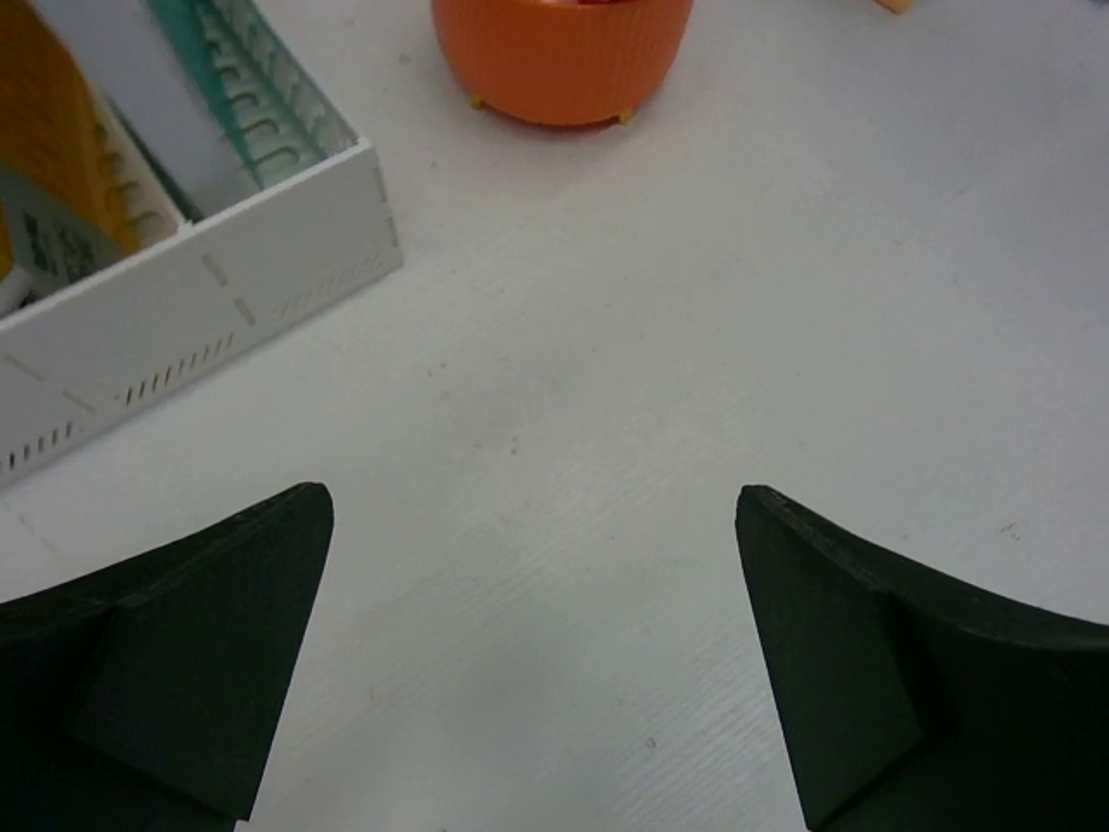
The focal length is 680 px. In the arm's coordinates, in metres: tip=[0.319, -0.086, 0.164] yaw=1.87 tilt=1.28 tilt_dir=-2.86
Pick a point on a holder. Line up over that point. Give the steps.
Holder: at (558, 52)
Going straight down, the gripper lands at: (532, 605)
Error right in the image ≈ 0.009 m
Error up in the image ≈ 0.255 m
Image right, in the arm's axes = (cos(yaw), sin(yaw)) = (cos(1.87), sin(1.87)) = (-0.295, 0.956)
Image up, in the arm's axes = (-sin(yaw), cos(yaw)) = (-0.956, -0.295)
Move = error right · image right + error up · image up = 0.009 · (-0.295, 0.956) + 0.255 · (-0.956, -0.295) = (-0.246, -0.067) m
Target = tip + move = (0.319, -0.086) + (-0.246, -0.067) = (0.073, -0.153) m
Length of the move = √((-0.246)² + (-0.067)²) = 0.255 m
Lined up before moving (within 0.02 m)? 0.255 ≥ 0.02, so no
